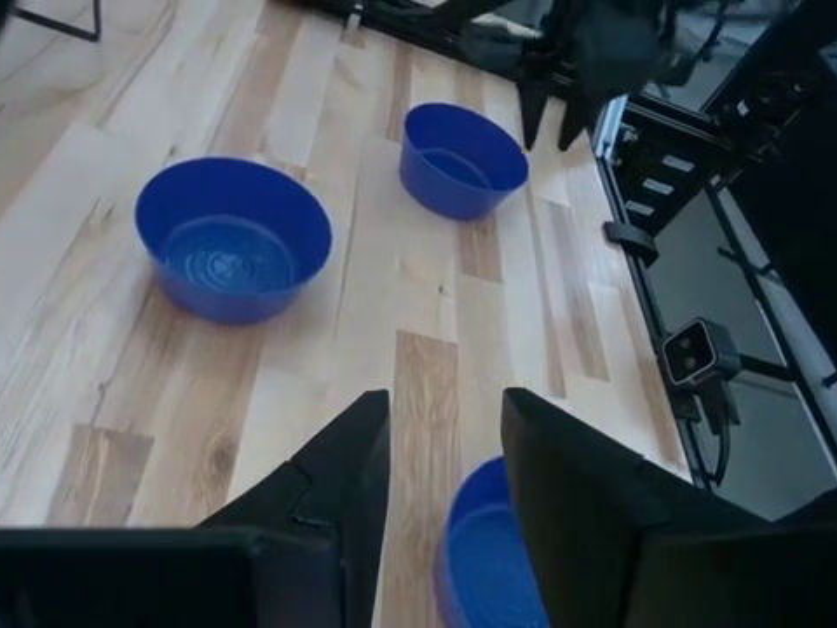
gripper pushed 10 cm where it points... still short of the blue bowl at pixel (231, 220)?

yes

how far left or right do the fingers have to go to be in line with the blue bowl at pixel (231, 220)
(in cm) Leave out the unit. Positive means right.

-13.5

